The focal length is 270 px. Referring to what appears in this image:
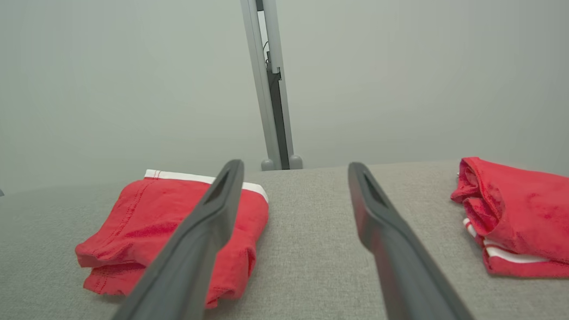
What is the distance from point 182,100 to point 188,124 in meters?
0.07

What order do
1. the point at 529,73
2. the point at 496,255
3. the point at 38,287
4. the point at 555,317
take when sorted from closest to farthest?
the point at 555,317, the point at 496,255, the point at 38,287, the point at 529,73

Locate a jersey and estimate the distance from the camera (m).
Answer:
[545,223], 0.217 m

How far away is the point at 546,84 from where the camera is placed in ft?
2.16

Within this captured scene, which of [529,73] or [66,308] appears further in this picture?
[529,73]

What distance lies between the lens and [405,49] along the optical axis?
672mm

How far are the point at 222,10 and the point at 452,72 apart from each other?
2.003 ft

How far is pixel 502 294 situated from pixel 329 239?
0.15 meters

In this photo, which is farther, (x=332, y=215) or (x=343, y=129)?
(x=343, y=129)

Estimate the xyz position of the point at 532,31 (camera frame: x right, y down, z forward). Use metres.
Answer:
(0.617, -0.323, 0.618)

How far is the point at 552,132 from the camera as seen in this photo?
2.310ft

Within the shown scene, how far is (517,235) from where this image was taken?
205 mm

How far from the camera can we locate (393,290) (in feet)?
0.21

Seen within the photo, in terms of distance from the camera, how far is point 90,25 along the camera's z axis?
725mm

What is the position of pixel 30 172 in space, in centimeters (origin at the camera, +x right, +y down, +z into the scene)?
(-88.8, 4.3, 93.5)

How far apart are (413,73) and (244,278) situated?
0.69 meters

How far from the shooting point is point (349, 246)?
0.851 feet

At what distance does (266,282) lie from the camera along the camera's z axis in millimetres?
232
